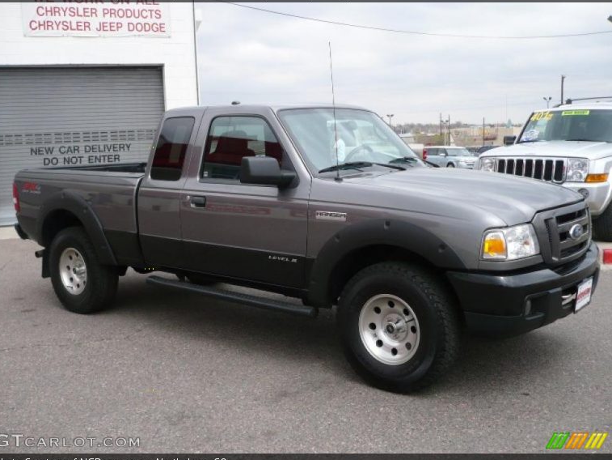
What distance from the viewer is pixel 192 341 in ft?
17.7

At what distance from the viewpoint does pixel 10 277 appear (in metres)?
8.15

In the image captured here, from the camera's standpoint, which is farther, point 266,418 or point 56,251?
point 56,251

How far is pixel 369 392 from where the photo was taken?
423 centimetres

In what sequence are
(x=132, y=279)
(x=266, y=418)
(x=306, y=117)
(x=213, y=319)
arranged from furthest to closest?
(x=132, y=279), (x=213, y=319), (x=306, y=117), (x=266, y=418)

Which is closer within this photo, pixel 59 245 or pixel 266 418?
pixel 266 418

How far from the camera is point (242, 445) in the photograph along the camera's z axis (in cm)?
351

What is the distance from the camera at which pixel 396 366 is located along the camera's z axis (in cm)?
414

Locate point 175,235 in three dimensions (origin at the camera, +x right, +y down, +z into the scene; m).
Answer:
(-1.08, 0.04, 5.34)

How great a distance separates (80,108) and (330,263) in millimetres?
10924

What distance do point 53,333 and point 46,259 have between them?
1.14 metres

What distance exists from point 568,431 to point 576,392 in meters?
0.61

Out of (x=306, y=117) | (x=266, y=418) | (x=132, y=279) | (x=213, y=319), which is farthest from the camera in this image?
(x=132, y=279)

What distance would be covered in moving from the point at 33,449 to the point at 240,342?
205 centimetres

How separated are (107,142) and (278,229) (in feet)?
34.0

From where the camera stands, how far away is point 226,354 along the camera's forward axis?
16.6ft

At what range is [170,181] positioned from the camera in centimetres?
541

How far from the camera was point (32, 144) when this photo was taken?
13544 mm

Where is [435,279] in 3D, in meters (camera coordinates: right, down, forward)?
(0.81, 0.31, 4.03)

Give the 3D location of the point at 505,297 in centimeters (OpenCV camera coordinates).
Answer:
(115, 39, 373)

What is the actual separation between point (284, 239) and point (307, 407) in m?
1.23

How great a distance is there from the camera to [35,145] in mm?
13567

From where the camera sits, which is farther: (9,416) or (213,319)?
(213,319)
